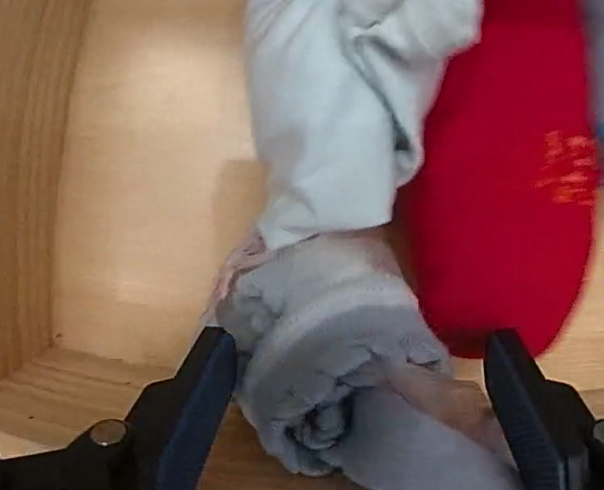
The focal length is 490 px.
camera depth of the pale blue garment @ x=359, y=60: 0.12 m
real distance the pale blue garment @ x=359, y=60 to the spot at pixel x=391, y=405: 0.09 m
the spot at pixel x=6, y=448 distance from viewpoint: 0.10 m
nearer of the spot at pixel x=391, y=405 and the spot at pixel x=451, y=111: The spot at pixel x=391, y=405
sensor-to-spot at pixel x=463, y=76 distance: 0.13 m
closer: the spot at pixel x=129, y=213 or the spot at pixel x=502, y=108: The spot at pixel x=502, y=108
